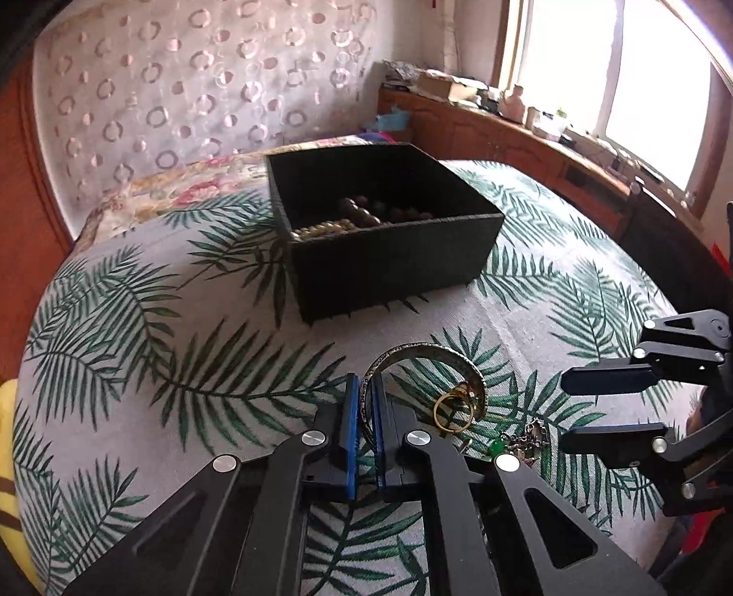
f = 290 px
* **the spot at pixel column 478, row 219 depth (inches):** 5.8
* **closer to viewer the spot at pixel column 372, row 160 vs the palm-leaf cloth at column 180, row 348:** palm-leaf cloth at column 180, row 348
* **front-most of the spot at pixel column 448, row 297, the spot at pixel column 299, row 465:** spot at pixel column 299, row 465
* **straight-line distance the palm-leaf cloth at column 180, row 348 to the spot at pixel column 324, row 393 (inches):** 3.5
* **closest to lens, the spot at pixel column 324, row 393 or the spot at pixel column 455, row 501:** spot at pixel column 455, row 501
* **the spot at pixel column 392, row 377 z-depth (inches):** 5.5
